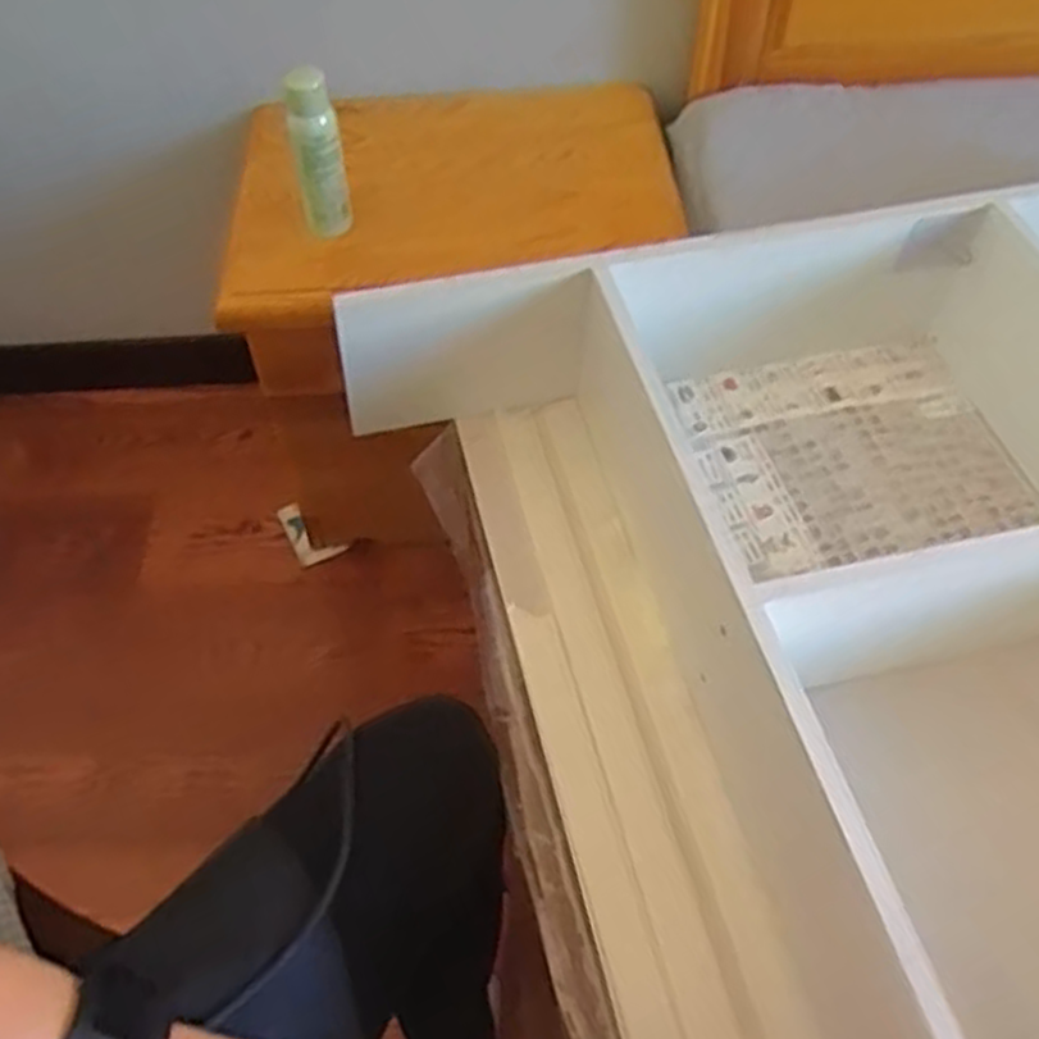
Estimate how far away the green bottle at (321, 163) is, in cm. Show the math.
Endpoints: (301, 68), (333, 238)
Physical span ≈ 15.5 cm
Span in pixels = √((333 - 301)² + (238 - 68)²) = 173 px
Focal length ≈ 990 px
Distance = focal length × physical span / span in pixels = 990 × 15.5 / 173 = 88.7 cm
